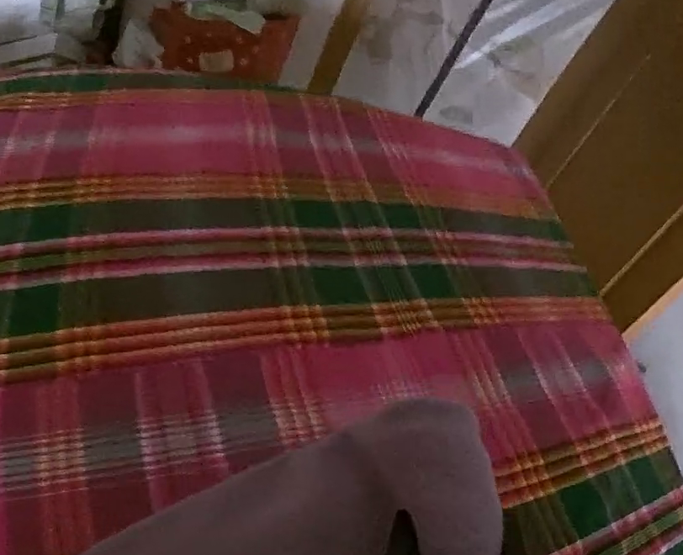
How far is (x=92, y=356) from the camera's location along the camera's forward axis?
0.270 metres

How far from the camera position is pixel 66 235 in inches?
12.72

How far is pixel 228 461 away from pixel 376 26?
5.323 ft

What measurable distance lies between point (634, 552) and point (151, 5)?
1.460m

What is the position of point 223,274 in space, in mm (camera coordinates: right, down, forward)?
(-79, -4, 338)

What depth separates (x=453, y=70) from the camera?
68.08 inches

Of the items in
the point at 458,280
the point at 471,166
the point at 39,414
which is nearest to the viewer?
the point at 39,414

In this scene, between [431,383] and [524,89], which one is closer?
[431,383]

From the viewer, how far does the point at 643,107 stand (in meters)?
1.206

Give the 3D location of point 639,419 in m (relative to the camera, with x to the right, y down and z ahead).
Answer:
(0.245, 0.112, 0.363)

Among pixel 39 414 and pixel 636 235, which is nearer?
pixel 39 414

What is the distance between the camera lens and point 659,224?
3.490 feet

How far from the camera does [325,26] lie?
1.297m

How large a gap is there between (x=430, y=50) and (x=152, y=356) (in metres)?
1.662

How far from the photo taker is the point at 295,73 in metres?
1.395

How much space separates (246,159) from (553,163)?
1.461 m

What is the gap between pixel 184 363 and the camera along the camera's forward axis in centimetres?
28.5

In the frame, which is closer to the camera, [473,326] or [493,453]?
[493,453]

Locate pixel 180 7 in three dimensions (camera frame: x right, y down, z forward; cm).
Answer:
(-39.0, -61.9, 102.0)

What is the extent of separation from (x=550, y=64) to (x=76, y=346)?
1883mm

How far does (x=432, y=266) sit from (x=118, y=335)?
242mm

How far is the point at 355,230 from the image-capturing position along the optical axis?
0.409 meters

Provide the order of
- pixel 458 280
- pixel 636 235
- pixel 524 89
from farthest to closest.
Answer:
pixel 524 89, pixel 636 235, pixel 458 280
